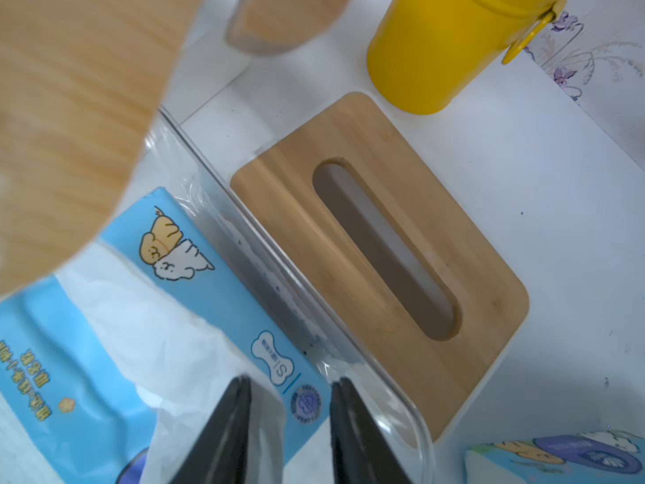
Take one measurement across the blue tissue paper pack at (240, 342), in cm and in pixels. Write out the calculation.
True size ≈ 13.0 cm
Endpoints: (129, 208), (314, 431)
Apparent size = sqrt((314 - 129)^2 + (431 - 208)^2) = 290 px
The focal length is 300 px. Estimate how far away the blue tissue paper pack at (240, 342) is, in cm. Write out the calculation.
Depth = focal length * true size / apparent size = 300 * 13.0 / 290 = 13.4 cm
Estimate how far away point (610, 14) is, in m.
0.297
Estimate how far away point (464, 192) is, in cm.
26.4
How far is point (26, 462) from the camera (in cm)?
16.4
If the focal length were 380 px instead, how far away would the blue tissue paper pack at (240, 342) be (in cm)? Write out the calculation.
Depth = focal length * true size / apparent size = 380 * 13.0 / 290 = 17.0 cm
